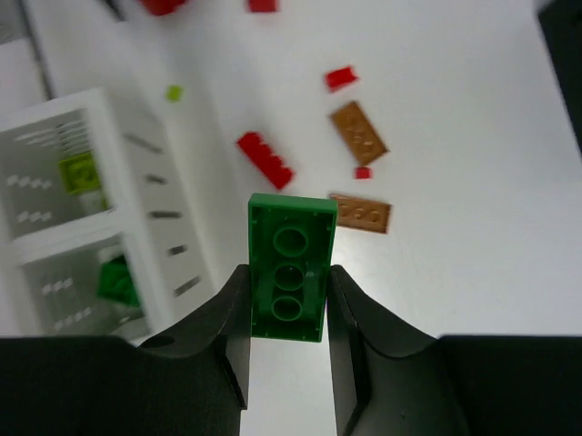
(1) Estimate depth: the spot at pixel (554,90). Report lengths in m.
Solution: around 0.375 m
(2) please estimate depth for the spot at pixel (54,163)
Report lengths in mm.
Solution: around 320 mm
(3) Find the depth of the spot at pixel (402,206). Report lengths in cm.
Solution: around 37.6 cm
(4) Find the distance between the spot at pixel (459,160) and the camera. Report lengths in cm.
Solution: around 37.6 cm
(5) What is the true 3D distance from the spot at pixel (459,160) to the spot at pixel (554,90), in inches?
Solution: around 5.0 in
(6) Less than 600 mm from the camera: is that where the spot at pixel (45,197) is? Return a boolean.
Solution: true
